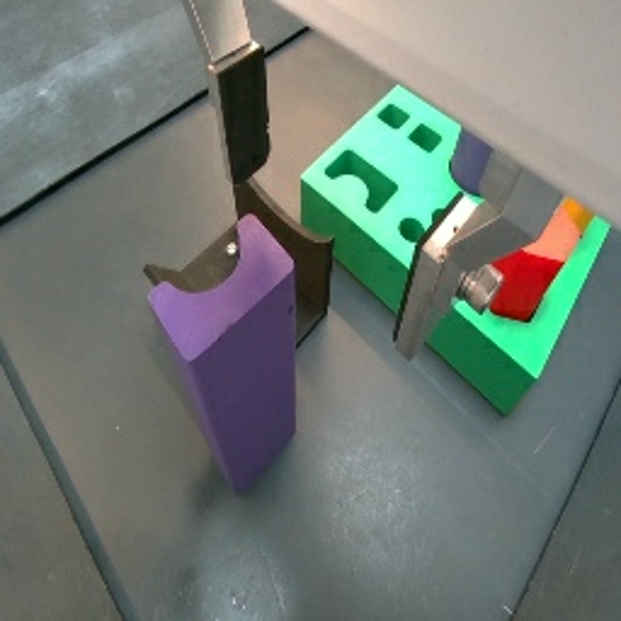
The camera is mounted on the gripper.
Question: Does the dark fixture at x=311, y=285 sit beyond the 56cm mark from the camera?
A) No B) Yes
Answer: A

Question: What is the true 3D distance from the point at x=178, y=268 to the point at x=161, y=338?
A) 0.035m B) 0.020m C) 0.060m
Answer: C

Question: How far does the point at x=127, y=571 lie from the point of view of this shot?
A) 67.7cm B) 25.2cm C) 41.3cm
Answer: B

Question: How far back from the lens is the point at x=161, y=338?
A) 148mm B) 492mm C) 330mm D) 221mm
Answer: C

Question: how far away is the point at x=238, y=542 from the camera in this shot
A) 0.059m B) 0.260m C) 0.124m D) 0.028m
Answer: B

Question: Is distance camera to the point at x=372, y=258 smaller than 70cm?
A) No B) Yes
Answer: B

